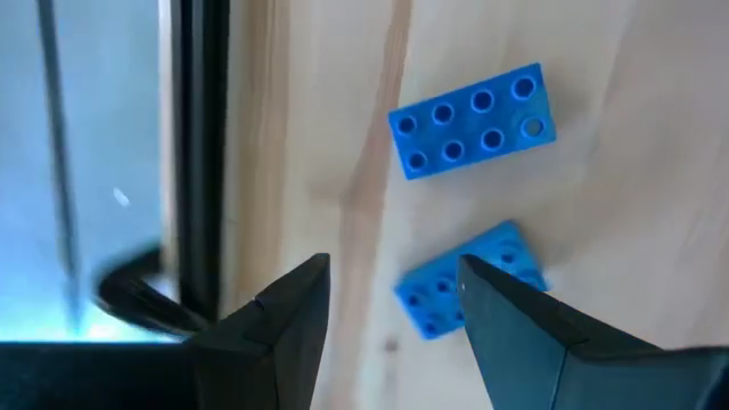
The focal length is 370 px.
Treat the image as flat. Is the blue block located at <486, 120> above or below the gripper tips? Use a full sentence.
In the image, the blue block located at <486, 120> is above the gripper tips.
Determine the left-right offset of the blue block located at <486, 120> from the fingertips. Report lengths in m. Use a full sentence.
The left/right displacement of the blue block located at <486, 120> relative to the tool tip is 0.04 m to the right.
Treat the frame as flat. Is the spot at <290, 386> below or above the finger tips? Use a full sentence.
The spot at <290, 386> appears below the finger tips in the frame.
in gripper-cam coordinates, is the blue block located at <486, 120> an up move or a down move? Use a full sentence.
To line up on the blue block located at <486, 120>, the camera view shows the gripper should go up.
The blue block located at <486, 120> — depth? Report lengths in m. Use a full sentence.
From the lens, the blue block located at <486, 120> is about 0.15 m away.
